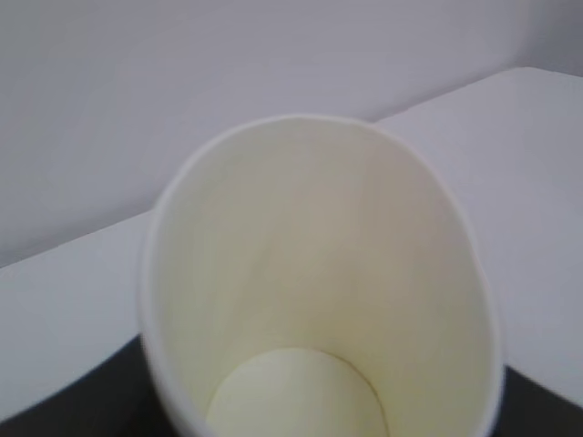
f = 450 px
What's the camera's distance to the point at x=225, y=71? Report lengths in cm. 38.8 centimetres.
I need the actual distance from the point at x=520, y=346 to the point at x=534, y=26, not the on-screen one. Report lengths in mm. 517 millimetres.
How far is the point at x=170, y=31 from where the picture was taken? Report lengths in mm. 343 millimetres.
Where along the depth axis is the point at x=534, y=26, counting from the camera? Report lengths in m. 0.611 metres.
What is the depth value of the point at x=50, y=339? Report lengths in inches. 11.3 inches.
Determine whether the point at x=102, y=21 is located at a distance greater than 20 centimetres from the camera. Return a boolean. True
